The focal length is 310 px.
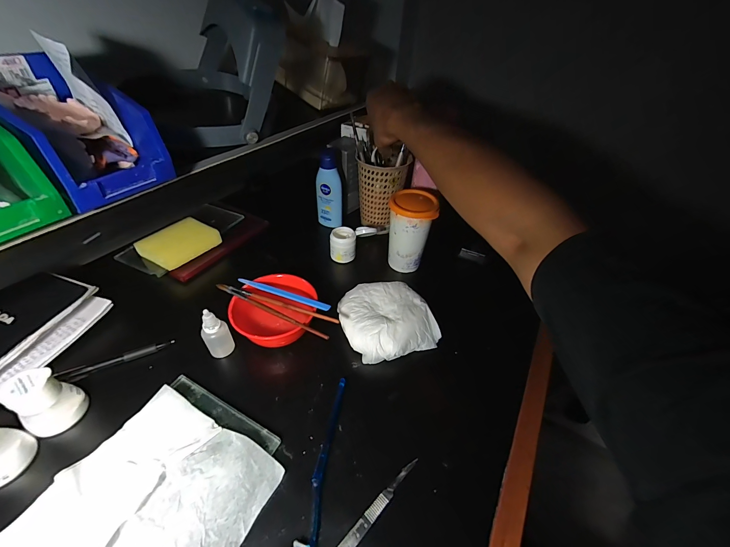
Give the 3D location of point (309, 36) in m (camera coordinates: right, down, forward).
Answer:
(-0.105, -0.445, 0.575)

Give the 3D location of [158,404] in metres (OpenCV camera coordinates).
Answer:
(-0.220, 0.140, 0.327)

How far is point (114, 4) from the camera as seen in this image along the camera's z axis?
1.476 feet

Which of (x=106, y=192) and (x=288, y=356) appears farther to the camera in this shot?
(x=288, y=356)

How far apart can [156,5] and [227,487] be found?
66.7 centimetres

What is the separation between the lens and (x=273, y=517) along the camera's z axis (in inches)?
11.07

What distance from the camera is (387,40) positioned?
2.778ft

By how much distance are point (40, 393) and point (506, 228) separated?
487 millimetres

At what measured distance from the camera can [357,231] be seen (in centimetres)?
54.2

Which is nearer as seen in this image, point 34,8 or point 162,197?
point 34,8

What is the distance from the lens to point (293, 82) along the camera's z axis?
0.602 m

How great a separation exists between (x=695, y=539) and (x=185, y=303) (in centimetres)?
62.6

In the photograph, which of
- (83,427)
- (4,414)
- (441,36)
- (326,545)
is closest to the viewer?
(326,545)

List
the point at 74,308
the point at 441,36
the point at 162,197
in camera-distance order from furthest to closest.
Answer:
1. the point at 441,36
2. the point at 162,197
3. the point at 74,308

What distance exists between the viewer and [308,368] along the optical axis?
0.392m

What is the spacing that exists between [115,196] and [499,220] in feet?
1.289

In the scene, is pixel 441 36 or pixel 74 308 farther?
pixel 441 36

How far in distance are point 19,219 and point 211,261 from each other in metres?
0.273

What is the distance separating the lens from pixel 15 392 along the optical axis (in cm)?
29.3

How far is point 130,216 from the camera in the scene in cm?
56.5

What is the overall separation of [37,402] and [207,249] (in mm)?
287

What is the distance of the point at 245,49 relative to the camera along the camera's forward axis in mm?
393

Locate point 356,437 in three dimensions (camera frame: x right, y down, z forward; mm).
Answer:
(-9, 179, 334)
